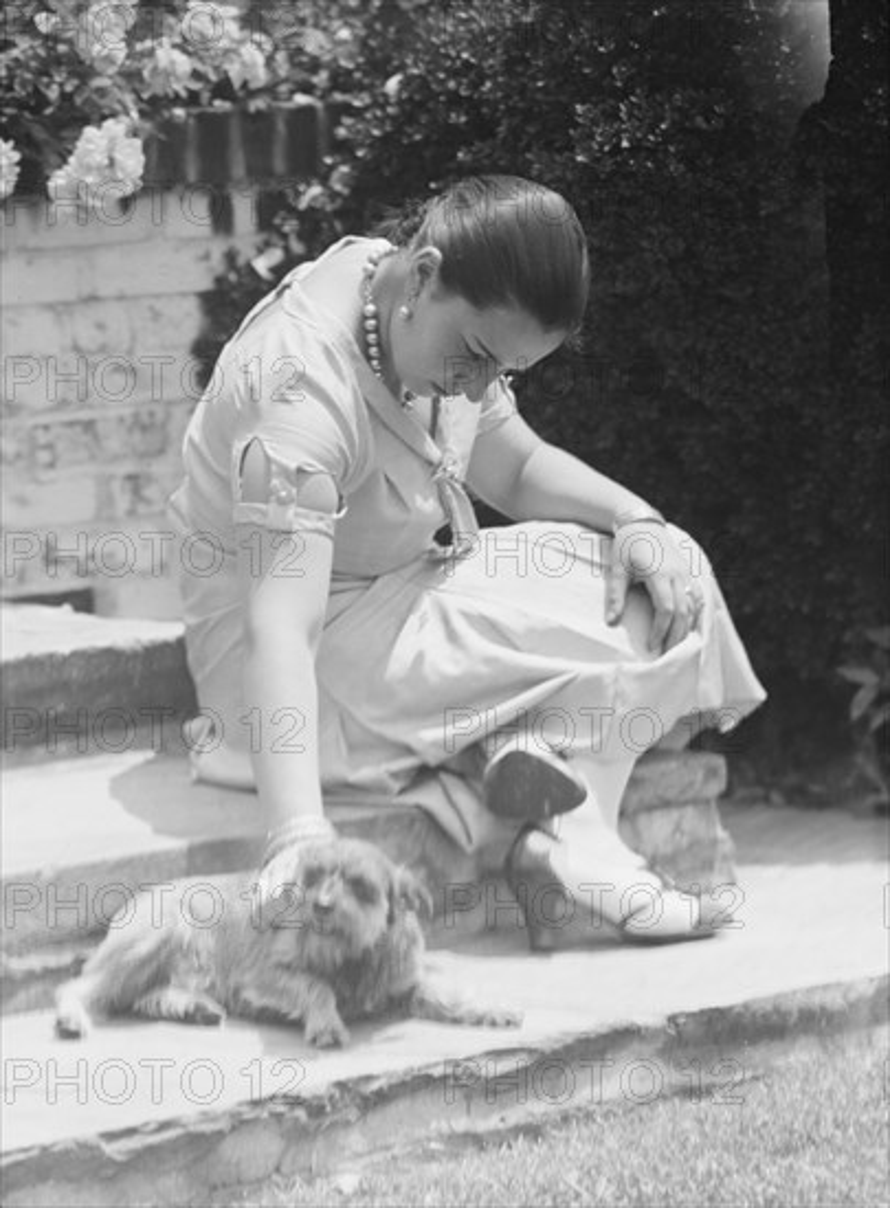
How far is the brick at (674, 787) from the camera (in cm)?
531.6
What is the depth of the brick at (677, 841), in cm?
536.3
